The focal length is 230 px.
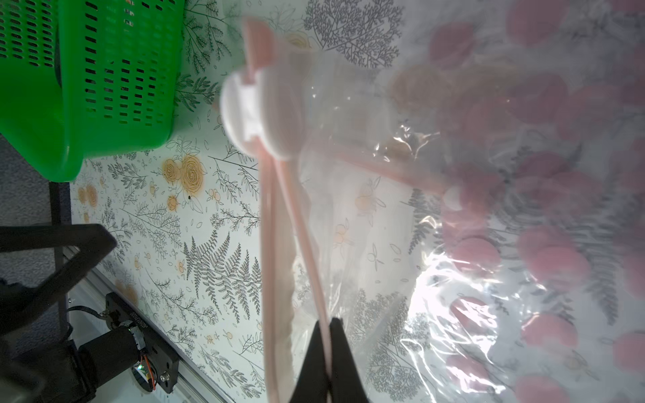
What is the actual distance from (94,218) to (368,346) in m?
0.497

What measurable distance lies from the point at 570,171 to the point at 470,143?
0.052 meters

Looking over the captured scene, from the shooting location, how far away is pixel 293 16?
0.189m

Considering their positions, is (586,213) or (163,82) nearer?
(586,213)

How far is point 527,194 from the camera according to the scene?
137 mm

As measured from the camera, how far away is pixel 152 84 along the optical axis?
0.755 ft

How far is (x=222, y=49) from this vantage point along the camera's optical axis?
0.745 feet

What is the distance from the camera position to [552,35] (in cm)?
12.4

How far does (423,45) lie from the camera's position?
0.494 feet

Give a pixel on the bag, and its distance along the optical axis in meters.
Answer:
(383,243), 0.179 meters

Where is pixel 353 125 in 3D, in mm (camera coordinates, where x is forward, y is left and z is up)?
(178, -22, 57)

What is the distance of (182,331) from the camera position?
0.320 m

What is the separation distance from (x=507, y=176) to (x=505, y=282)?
6.4 centimetres

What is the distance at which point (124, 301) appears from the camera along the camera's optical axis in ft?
1.272

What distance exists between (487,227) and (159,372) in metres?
0.472

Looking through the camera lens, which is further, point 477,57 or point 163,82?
point 163,82

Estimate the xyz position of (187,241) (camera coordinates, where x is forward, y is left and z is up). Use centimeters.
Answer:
(28.9, 17.6, -4.6)

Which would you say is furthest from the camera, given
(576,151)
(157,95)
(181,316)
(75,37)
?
(181,316)
